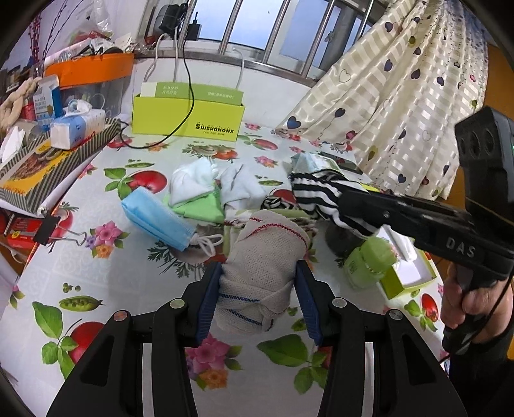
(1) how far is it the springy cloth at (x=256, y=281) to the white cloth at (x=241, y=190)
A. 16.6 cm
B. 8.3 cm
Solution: A. 16.6 cm
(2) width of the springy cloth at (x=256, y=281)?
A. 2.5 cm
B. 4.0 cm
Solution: B. 4.0 cm
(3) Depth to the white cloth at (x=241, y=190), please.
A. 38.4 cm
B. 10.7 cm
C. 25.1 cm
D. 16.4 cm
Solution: C. 25.1 cm
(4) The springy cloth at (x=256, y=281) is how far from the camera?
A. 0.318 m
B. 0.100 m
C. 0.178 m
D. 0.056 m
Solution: B. 0.100 m
